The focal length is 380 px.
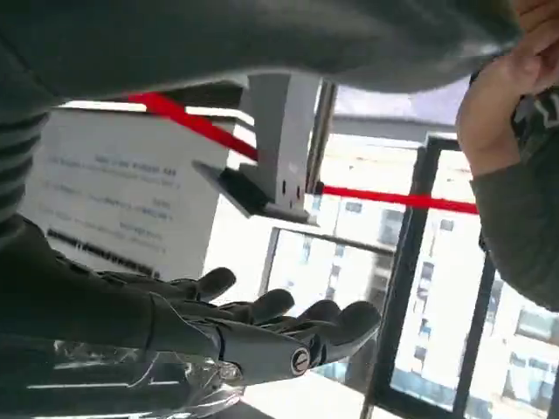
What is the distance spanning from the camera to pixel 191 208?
296.9 cm

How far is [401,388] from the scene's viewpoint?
2847 millimetres

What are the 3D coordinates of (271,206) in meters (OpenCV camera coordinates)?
(-0.026, -0.009, 1.167)

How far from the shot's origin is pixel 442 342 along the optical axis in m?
2.805

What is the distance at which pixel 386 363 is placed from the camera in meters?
2.906

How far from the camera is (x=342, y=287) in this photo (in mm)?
3351

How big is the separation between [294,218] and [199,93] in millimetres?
2239

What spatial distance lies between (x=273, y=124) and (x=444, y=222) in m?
2.277

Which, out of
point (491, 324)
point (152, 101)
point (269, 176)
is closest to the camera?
point (152, 101)

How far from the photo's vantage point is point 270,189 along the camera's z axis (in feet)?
3.933

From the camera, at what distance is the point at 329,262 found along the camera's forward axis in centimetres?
345.2

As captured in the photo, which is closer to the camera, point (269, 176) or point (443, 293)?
point (269, 176)

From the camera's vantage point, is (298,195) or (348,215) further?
(348,215)

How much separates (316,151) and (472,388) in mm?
2195

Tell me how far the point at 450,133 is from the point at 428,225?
0.744 metres

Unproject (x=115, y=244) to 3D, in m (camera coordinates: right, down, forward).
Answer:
(-1.400, 0.303, 3.205)

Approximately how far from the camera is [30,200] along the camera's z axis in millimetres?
3910

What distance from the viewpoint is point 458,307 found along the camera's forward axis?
2820 mm

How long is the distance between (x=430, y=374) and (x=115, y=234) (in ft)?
9.064

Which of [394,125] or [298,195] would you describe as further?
[394,125]

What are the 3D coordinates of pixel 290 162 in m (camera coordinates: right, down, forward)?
(0.036, -0.156, 1.266)

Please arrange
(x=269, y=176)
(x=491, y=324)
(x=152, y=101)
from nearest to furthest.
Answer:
(x=152, y=101)
(x=269, y=176)
(x=491, y=324)

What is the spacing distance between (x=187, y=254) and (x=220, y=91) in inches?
52.62
